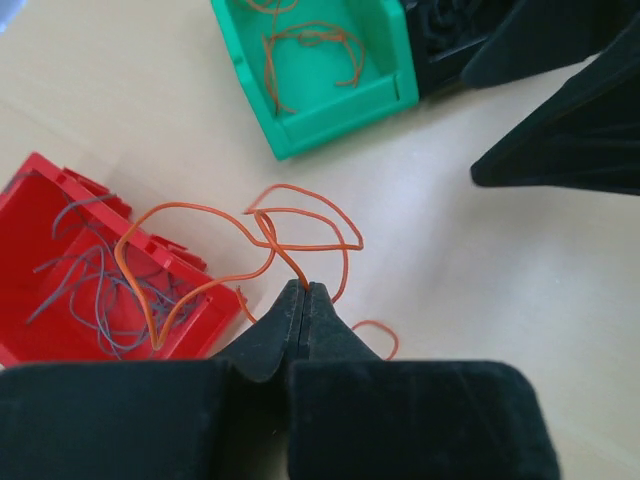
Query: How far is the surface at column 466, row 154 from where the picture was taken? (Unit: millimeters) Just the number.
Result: 318
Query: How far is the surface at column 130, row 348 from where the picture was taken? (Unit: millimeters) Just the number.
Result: 310
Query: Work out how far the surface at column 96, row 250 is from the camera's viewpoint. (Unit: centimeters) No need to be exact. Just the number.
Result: 33
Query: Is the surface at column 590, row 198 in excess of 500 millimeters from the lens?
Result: No.
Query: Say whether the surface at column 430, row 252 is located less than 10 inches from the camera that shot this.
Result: No.
